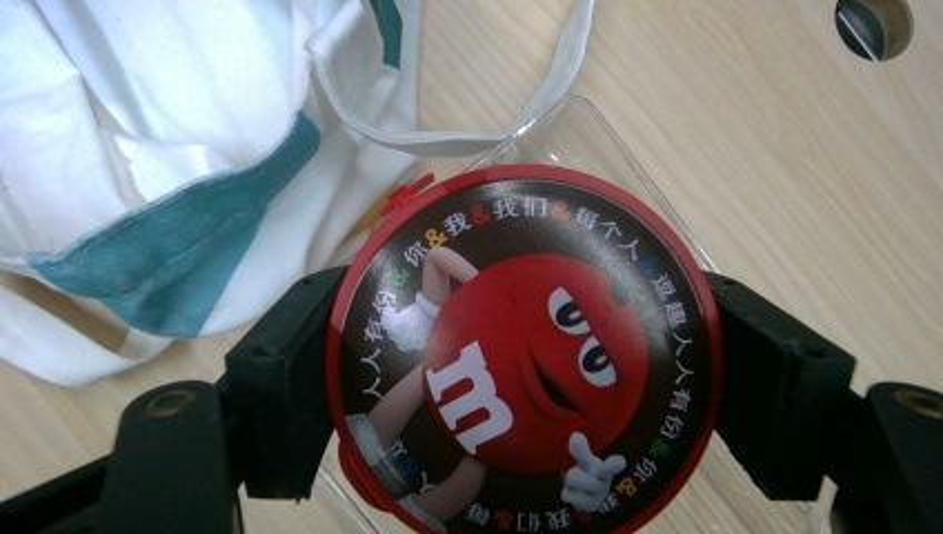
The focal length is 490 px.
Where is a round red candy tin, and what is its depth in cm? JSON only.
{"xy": [523, 348], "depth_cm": 7.5}
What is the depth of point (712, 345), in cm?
7.6
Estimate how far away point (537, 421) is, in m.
0.076
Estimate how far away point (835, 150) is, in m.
0.277
